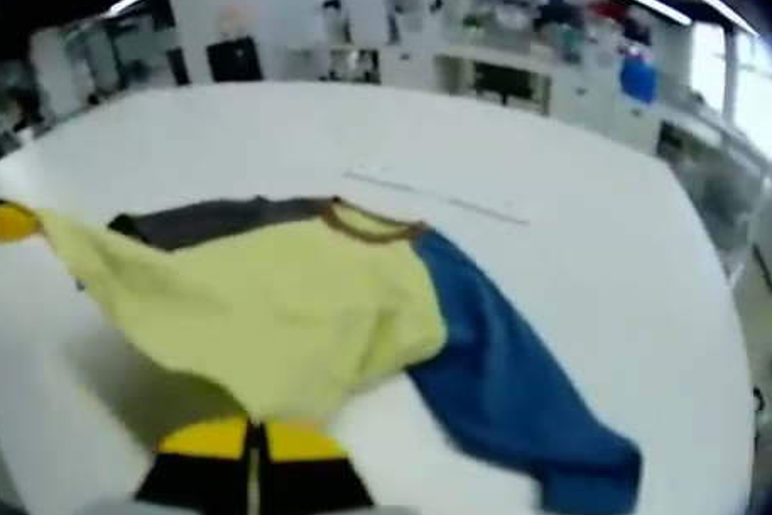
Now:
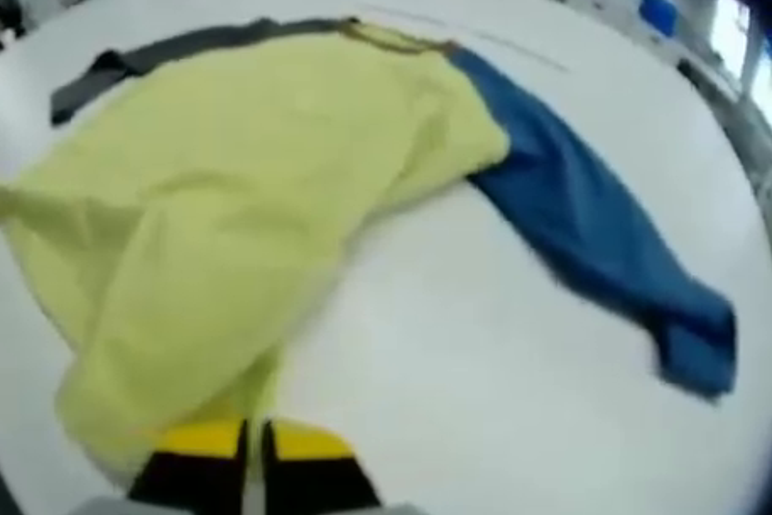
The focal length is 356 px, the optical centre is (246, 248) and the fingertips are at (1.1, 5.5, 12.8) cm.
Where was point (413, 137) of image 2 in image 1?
[368, 336]
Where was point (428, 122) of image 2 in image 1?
[383, 319]
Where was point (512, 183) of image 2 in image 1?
[440, 372]
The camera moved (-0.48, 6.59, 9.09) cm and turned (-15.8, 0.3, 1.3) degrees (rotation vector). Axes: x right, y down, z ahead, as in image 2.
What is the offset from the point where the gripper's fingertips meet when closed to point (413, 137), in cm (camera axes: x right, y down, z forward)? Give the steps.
Same point in image 1: (368, 336)
Lens distortion: too large to triangulate
Depth ~ 18.9 cm
Right of the camera ~ 10.0 cm
Down from the camera ~ -6.7 cm
From the fingertips = (right, down, depth) - fingertips = (10.0, -6.7, 18.9) - (1.1, 5.5, 12.8) = (8.9, -12.2, 6.1) cm
Between the fingers? no
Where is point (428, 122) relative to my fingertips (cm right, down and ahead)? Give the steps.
Same point in image 1: (383, 319)
Lens distortion: too large to triangulate
Depth ~ 19.4 cm
Right of the camera ~ 11.5 cm
Down from the camera ~ -8.0 cm
From the fingertips = (right, down, depth) - fingertips = (11.5, -8.0, 19.4) - (1.1, 5.5, 12.8) = (10.4, -13.5, 6.6) cm
Between the fingers? no
